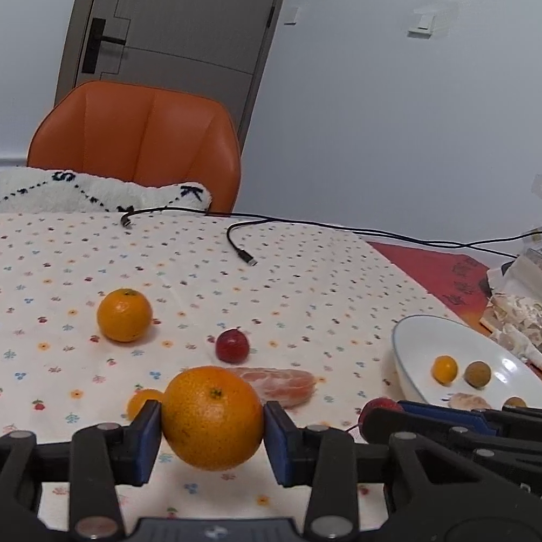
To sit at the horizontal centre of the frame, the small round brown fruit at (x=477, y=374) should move left.
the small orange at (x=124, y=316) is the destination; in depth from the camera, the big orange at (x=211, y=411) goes farther
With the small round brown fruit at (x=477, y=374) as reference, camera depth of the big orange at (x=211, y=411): closer.
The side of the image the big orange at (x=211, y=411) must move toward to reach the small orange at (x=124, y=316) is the left.
